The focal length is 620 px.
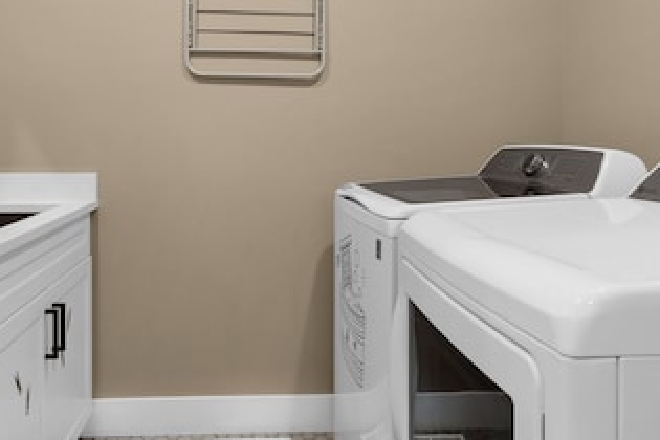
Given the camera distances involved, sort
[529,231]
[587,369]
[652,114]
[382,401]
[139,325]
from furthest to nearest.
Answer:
1. [139,325]
2. [652,114]
3. [382,401]
4. [529,231]
5. [587,369]

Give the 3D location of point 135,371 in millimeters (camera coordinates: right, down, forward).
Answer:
(-724, 550, 2275)

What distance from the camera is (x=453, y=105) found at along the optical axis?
2340 millimetres

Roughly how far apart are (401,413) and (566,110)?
149 cm

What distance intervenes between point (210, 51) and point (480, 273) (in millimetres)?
1574

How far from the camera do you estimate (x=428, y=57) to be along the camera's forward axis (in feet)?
7.54

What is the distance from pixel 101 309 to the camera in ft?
7.28

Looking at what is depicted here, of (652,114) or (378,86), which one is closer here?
(652,114)

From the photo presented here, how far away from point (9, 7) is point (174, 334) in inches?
52.3

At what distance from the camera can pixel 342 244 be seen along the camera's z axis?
1908 mm

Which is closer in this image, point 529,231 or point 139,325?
point 529,231

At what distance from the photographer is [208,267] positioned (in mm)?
2262

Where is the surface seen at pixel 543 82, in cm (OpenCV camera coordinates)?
(79, -53, 239)

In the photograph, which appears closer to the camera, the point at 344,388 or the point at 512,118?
the point at 344,388

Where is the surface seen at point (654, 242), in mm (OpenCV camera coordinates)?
(450, 24, 936)

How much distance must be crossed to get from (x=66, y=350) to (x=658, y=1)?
6.66ft

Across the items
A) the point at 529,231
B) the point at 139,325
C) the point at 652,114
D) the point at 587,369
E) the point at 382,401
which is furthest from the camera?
the point at 139,325

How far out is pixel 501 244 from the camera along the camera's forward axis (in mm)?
962

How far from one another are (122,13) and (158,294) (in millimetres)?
1031

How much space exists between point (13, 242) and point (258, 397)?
126cm

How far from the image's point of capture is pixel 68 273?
1.85 meters

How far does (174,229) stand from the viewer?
2.23m

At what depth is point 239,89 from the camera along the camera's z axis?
7.19 ft
